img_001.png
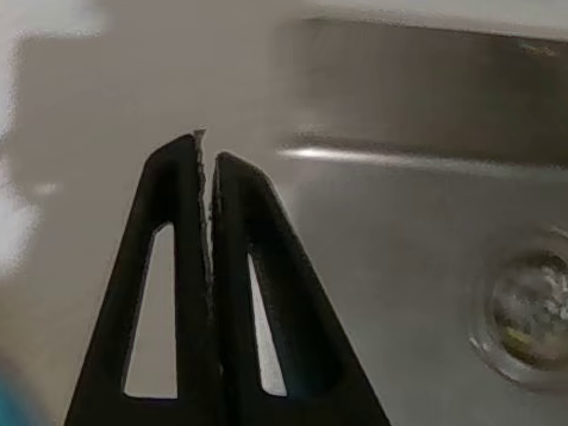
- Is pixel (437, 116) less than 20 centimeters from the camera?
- No.
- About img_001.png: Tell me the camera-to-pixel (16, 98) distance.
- Approx. 33.4 centimeters.
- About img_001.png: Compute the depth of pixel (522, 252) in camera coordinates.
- Approx. 39.8 centimeters.
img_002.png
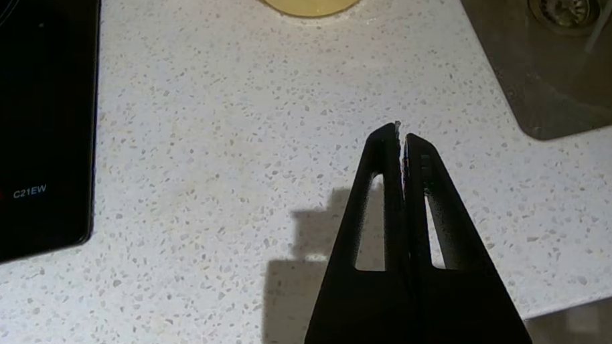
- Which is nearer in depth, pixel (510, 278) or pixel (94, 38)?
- Pixel (510, 278).
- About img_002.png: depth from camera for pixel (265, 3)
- Approx. 36.4 centimeters.
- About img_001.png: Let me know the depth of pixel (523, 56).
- Approx. 41.1 centimeters.
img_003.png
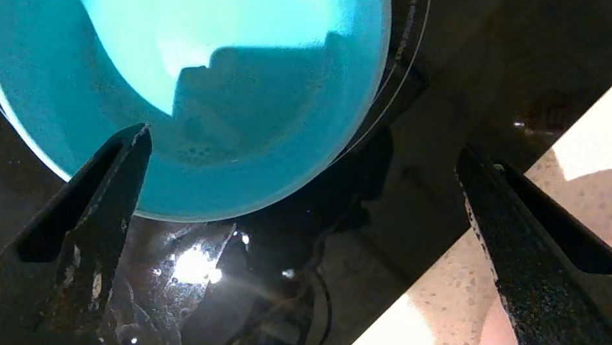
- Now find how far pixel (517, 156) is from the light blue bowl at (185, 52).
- Approx. 14.4 centimeters.
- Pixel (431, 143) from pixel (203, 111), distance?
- Approx. 9.6 centimeters.
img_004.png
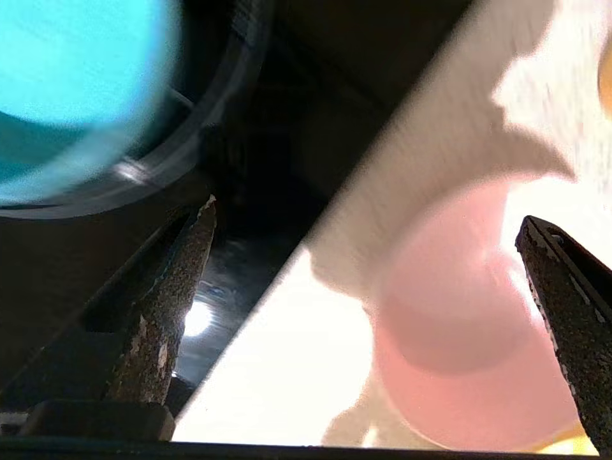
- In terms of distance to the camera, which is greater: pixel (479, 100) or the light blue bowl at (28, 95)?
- Pixel (479, 100).
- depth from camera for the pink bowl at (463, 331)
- Approx. 21.7 centimeters.
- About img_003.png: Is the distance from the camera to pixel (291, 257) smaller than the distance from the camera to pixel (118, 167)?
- No.
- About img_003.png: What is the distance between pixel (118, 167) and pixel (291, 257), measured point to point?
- Approx. 10.7 centimeters.
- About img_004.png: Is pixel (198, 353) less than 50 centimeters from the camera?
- Yes.
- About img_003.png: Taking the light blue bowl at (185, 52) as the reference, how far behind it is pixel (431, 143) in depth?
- Approx. 2.7 centimeters.
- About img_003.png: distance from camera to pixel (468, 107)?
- Approx. 18.3 centimeters.
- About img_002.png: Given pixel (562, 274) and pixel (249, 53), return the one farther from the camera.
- Pixel (249, 53).
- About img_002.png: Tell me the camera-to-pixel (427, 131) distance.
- Approx. 29.4 centimeters.
